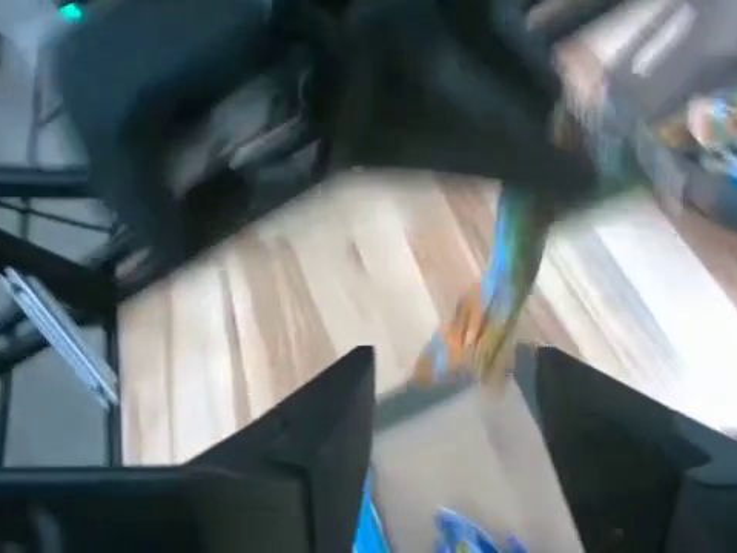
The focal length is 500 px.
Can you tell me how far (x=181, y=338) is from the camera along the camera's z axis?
498 mm

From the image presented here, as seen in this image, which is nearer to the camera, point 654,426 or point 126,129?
point 654,426

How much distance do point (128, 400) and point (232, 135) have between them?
1.479 ft

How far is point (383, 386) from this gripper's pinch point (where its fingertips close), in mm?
279

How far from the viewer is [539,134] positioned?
13.4 cm

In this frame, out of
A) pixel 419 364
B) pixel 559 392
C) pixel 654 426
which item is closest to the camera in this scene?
pixel 654 426

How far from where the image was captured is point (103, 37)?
8.9cm

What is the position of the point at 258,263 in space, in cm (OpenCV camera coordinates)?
(-10.4, -1.2, 49.1)

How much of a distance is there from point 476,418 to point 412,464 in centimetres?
5.6

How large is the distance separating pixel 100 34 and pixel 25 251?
0.468m

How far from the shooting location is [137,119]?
0.094 metres

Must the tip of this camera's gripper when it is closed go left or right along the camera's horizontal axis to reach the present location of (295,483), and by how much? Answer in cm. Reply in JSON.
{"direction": "left", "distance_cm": 2.8}

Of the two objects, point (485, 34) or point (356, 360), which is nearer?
point (356, 360)

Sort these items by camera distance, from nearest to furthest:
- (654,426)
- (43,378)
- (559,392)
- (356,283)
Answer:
(654,426) → (559,392) → (356,283) → (43,378)

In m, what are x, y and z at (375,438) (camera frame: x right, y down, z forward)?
(0.006, 0.119, 0.365)

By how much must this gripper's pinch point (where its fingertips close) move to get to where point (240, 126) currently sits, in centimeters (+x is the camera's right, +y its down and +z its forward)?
(-5.0, -5.5, 1.5)

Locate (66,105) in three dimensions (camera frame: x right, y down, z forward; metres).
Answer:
(-0.051, -0.029, 0.089)

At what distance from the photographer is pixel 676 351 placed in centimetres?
29.6

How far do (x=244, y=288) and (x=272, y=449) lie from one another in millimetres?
436

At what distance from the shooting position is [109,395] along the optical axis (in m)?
0.502

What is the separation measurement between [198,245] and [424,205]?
12.50 inches

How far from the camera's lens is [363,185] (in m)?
0.471

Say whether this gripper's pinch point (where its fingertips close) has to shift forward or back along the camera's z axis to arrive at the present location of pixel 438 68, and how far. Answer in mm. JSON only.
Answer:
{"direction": "forward", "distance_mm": 20}

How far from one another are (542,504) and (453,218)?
0.222m

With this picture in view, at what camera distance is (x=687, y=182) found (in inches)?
12.25

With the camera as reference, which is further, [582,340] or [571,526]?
[582,340]

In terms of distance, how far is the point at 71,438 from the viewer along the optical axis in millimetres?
508
